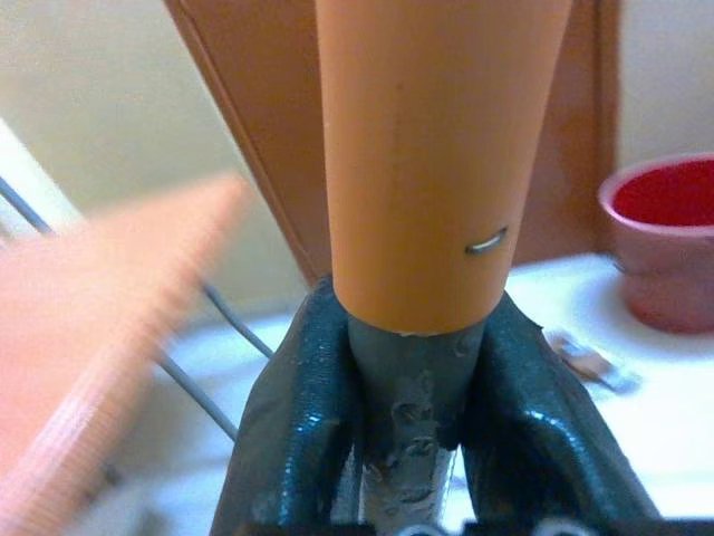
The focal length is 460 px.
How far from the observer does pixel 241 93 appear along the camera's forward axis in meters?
1.000

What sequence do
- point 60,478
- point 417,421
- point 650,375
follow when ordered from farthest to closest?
1. point 650,375
2. point 60,478
3. point 417,421

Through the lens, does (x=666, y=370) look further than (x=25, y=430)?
Yes

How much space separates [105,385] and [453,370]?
253 mm

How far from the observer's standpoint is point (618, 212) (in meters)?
0.919

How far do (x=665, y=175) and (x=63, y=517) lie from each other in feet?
3.574

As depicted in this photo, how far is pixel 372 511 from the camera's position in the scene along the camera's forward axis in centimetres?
8.8

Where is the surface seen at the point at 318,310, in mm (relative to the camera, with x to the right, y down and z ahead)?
(-7, 7, 72)

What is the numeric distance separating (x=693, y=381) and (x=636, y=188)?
39.9cm

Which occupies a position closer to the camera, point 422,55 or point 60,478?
point 422,55

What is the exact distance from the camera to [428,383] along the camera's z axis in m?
0.064

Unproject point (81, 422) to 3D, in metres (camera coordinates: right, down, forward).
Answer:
(-0.148, 0.082, 0.236)

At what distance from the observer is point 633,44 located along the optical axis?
86.7cm

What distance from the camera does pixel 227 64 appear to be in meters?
0.964

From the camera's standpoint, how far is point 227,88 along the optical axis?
0.996 m

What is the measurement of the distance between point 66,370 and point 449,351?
283 mm

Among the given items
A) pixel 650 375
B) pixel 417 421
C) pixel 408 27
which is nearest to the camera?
pixel 408 27

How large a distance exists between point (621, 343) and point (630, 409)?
0.170 metres

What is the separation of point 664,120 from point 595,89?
0.164 metres

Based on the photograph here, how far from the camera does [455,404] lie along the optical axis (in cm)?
6.9

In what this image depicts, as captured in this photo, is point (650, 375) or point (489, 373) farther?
point (650, 375)

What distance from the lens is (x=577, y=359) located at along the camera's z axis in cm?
97.0

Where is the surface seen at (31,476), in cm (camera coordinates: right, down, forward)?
(-15.6, 9.9, 21.1)
